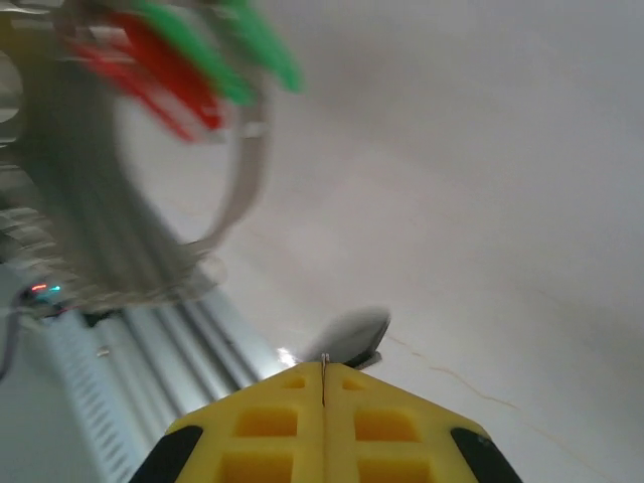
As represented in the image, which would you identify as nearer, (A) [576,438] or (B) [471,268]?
(A) [576,438]

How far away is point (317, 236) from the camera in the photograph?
0.984 feet

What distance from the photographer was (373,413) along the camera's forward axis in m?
0.071

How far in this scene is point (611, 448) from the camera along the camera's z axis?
18.8cm

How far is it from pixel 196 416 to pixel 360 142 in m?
0.271

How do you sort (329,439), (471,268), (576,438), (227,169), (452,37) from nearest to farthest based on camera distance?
(329,439), (576,438), (471,268), (452,37), (227,169)

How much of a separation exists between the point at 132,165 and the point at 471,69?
1.164ft

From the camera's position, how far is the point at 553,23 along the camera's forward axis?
0.891 feet

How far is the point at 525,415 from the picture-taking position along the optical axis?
0.207 m

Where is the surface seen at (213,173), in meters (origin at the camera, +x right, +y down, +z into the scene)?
(-0.100, -0.064, 0.374)

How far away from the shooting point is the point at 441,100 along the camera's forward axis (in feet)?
0.955

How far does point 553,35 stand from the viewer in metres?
0.269

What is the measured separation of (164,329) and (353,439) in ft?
1.029

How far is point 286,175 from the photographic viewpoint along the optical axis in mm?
333

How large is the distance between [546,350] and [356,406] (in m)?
0.185

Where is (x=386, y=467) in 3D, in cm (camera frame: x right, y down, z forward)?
(1.0, 3.4, 5.9)

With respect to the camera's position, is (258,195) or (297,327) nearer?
(297,327)
